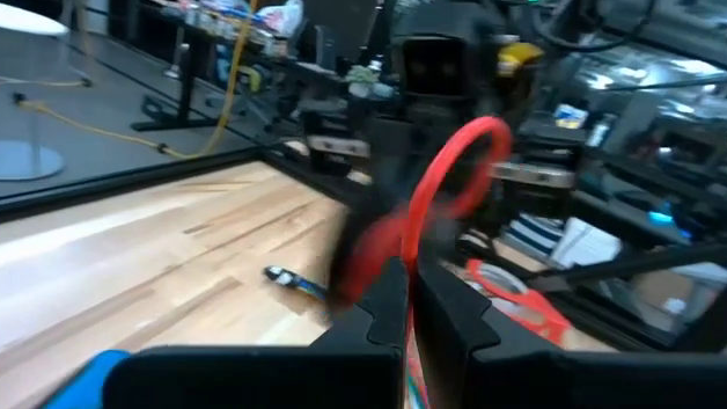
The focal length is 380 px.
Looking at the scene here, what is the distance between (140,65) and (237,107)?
1.36 m

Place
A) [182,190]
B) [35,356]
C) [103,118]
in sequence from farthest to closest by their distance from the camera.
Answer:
1. [103,118]
2. [182,190]
3. [35,356]

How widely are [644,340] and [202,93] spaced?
12.517ft

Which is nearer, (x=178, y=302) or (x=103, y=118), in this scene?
(x=178, y=302)

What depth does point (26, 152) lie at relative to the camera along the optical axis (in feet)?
6.14

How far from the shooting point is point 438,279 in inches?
3.37

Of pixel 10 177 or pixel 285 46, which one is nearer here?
pixel 10 177

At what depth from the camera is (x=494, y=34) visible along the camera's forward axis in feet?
0.75

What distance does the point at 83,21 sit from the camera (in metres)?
3.92

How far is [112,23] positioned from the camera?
4.14 metres

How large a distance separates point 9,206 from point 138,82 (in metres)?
3.71

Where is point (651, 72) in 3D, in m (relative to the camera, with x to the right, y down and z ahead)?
(2.319, -1.064, 2.989)

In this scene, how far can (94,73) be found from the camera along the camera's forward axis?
326.3 cm

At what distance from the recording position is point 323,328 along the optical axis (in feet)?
1.24

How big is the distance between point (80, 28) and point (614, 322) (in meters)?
5.12

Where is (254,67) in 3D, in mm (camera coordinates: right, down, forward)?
(-959, -1197, 3296)

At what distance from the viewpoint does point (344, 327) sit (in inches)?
2.56
